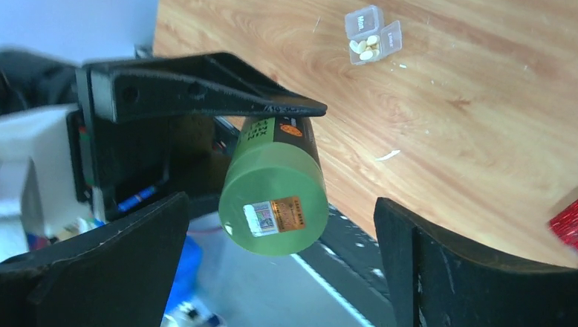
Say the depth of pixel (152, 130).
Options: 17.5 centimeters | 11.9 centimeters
17.5 centimeters
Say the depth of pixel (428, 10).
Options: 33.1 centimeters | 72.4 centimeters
33.1 centimeters
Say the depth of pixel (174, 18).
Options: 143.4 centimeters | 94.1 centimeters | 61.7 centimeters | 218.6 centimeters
61.7 centimeters
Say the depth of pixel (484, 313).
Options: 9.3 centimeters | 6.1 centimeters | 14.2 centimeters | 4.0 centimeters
6.1 centimeters
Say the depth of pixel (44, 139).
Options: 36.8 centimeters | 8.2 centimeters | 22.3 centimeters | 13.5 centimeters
13.5 centimeters
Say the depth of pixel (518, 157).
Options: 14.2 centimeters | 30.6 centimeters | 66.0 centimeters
30.6 centimeters
